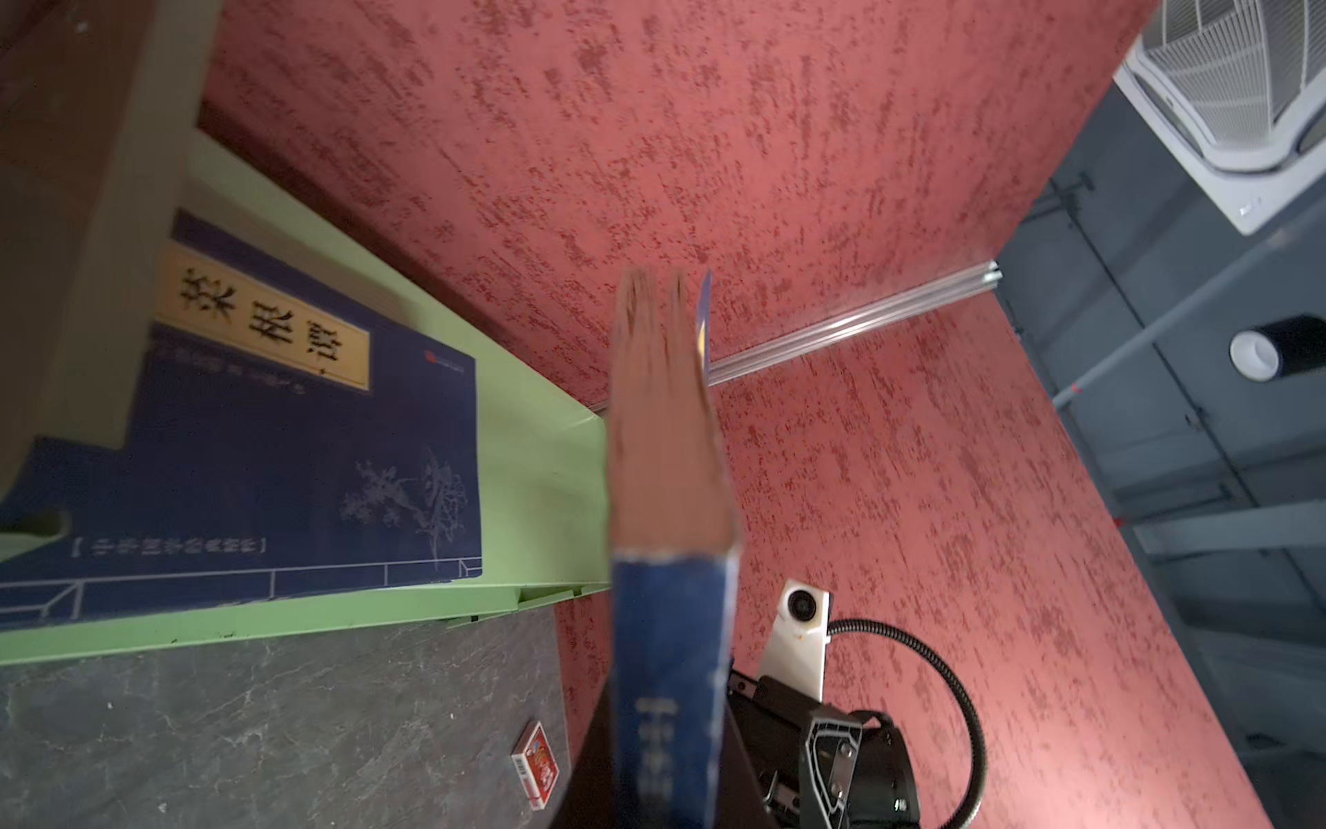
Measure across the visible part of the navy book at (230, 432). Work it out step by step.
True size ≈ 13.2 cm
Endpoints: (208, 224), (248, 601)
Size in pixels = √((248 − 208)² + (601 − 224)²) = 379 px
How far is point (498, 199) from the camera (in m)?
0.486
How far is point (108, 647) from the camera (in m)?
0.250
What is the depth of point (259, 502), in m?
0.172
